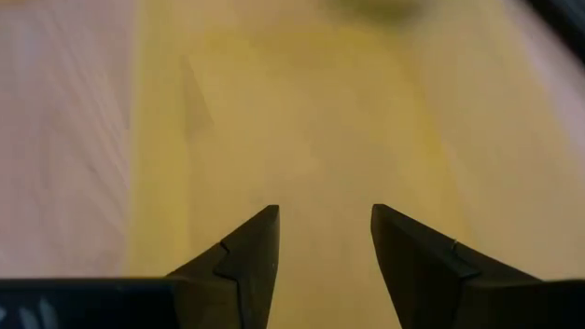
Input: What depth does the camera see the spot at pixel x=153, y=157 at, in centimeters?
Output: Approximately 18 cm.
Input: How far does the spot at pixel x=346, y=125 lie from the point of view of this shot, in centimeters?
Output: Approximately 20 cm.
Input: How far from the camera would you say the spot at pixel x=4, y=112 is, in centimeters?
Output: Approximately 17 cm.
